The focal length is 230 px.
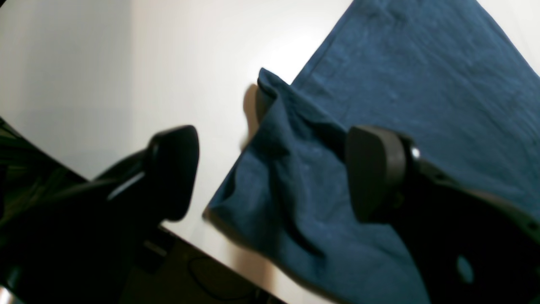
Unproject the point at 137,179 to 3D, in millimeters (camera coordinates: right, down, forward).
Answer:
(-39, 7, 65)

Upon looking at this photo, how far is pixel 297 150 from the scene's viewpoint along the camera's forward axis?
16.8 centimetres

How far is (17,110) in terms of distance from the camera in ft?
0.45

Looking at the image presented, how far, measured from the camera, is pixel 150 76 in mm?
158

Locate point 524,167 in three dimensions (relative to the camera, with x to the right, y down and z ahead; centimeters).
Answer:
(26.5, 1.4, 23.8)

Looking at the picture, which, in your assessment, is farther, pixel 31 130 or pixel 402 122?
pixel 402 122

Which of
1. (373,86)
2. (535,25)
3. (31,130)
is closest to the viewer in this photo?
(31,130)

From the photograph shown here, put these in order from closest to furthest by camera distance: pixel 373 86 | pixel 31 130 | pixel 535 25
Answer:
1. pixel 31 130
2. pixel 373 86
3. pixel 535 25

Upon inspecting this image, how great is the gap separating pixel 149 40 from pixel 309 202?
6.40 inches

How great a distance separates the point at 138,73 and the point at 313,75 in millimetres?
129

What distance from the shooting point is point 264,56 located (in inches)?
7.08

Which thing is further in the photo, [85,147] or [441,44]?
[441,44]

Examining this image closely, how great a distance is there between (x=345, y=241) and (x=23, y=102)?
0.753 ft

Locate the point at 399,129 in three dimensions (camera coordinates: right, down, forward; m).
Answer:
(0.110, -0.022, 0.201)

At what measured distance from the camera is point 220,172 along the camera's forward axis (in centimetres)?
15.8

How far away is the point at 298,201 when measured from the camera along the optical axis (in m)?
0.16

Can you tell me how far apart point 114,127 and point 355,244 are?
0.18m

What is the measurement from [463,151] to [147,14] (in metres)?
0.30

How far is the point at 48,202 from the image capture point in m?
0.05

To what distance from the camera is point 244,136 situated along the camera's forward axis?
16.6 centimetres

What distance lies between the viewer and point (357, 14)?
20.7cm

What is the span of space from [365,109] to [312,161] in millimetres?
69

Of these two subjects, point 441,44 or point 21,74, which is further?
point 441,44
